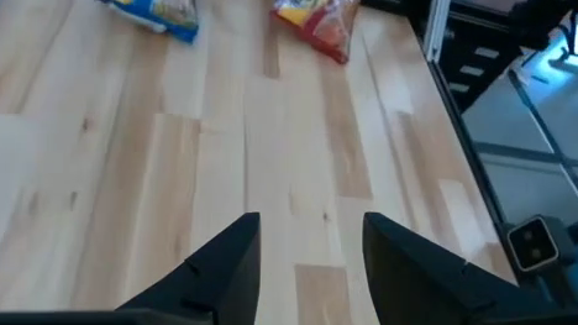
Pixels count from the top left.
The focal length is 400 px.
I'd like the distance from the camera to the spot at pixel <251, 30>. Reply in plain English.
Along the camera's viewing axis, the spot at pixel <251, 30> is 519 mm out.
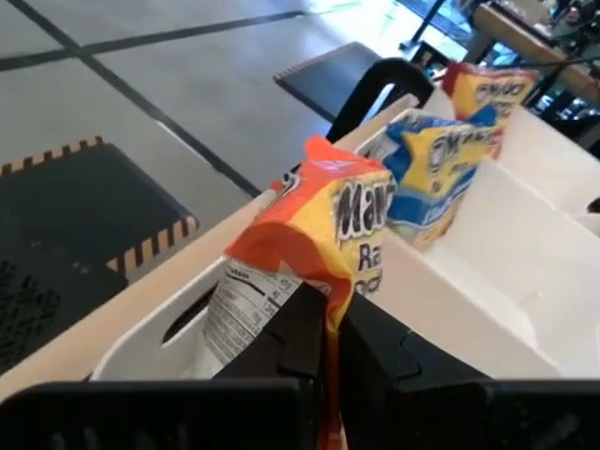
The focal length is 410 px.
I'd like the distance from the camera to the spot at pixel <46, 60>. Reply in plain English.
Along the camera's viewing axis, the spot at pixel <46, 60> is 1600 mm out.
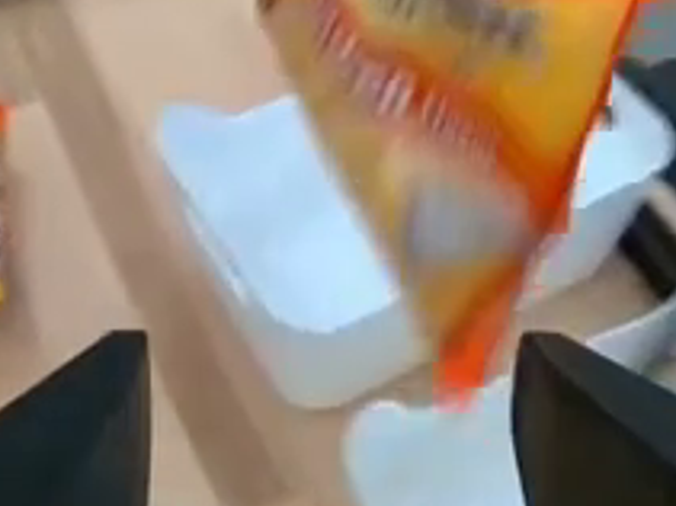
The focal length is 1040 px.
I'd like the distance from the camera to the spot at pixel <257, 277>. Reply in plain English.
Along the camera's viewing axis, the spot at pixel <257, 277> is 507 mm out.
